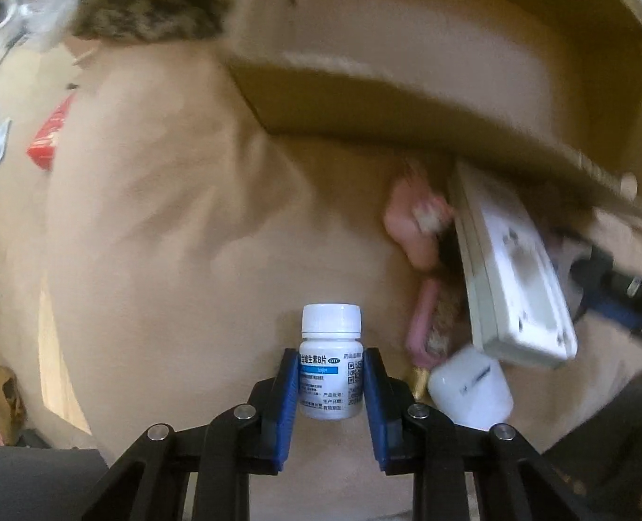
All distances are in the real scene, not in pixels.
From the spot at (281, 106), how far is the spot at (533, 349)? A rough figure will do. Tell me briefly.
Roughly 13 centimeters.
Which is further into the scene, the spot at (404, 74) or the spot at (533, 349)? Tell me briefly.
the spot at (404, 74)
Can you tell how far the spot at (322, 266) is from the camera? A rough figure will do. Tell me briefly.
Estimated at 14 centimeters.
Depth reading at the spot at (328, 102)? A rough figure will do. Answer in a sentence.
Its depth is about 9 centimeters.
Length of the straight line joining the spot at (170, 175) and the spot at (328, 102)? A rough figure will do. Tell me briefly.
About 10 centimeters.
